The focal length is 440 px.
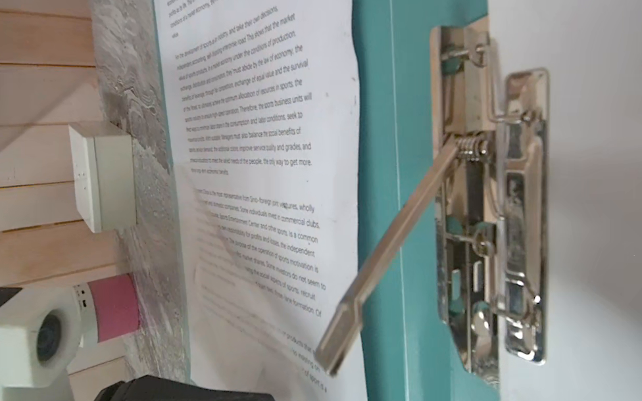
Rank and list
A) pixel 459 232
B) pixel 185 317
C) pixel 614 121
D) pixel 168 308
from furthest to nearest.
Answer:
1. pixel 168 308
2. pixel 185 317
3. pixel 459 232
4. pixel 614 121

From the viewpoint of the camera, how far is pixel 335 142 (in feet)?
0.570

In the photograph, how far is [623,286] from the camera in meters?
0.098

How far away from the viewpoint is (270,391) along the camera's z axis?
249 mm

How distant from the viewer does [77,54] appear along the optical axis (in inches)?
21.59

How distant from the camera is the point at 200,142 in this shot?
28.4cm

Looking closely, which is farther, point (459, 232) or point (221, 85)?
point (221, 85)

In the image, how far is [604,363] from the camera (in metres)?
0.104

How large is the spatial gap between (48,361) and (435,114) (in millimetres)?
177

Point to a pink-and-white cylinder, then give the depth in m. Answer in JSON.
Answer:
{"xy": [107, 309], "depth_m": 0.461}

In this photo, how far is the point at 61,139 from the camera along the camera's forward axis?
556 millimetres

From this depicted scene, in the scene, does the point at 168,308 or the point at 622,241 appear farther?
the point at 168,308

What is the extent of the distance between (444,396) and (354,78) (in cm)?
10.7

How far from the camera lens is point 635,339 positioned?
3.85 inches

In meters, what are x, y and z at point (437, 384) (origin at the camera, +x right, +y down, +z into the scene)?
(0.038, 0.057, 0.149)

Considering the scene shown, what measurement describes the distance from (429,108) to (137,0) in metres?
0.306

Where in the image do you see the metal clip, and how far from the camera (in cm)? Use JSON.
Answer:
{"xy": [491, 208], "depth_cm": 11.8}

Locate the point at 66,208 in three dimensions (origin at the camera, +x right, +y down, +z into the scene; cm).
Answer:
(-33.2, 0.9, 57.4)

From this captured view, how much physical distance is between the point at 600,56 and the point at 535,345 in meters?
0.068
